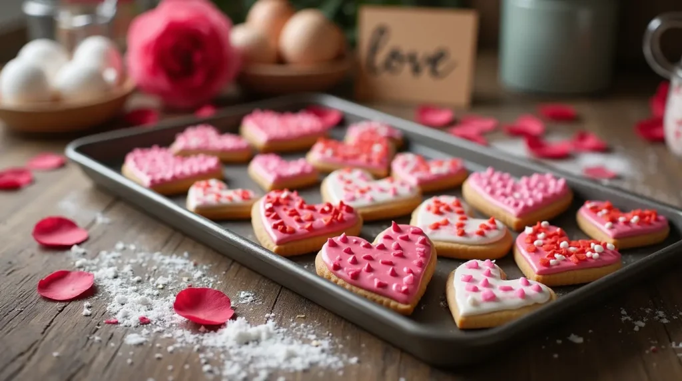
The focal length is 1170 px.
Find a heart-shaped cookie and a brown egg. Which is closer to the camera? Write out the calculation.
Heart-shaped cookie: at (381, 266), depth ≈ 65.5 cm
Brown egg: at (310, 38), depth ≈ 93.9 cm
Depths: 65.5 < 93.9
Closer to the camera: heart-shaped cookie
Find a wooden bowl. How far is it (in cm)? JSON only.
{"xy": [293, 76], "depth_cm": 93.8}
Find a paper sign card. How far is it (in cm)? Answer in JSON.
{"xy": [417, 54], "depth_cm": 94.7}
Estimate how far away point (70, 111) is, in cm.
86.4
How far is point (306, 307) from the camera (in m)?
0.66
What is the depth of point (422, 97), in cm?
96.0
